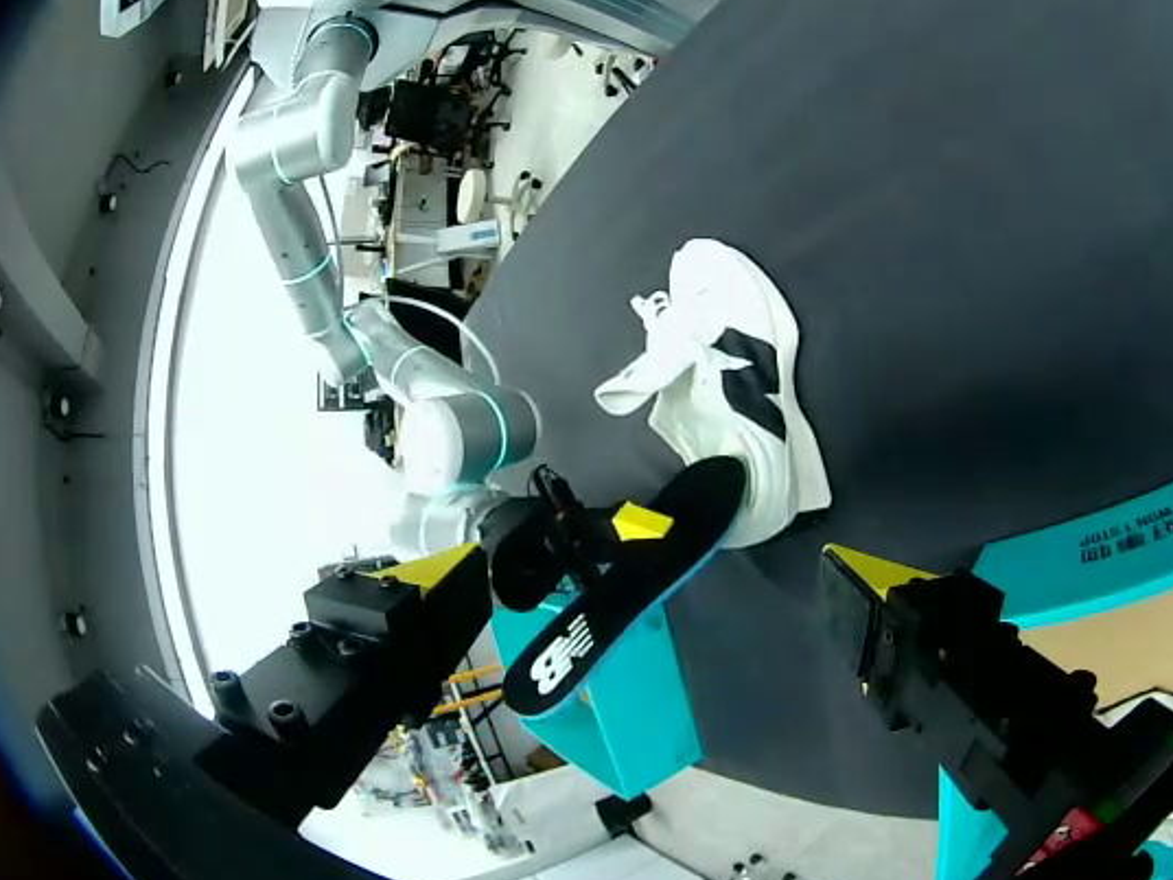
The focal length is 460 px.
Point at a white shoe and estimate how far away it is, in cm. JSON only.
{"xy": [714, 366], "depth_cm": 36.5}
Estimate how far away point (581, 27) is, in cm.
73.3
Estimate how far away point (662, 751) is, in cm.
46.6
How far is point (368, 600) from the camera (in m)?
0.06
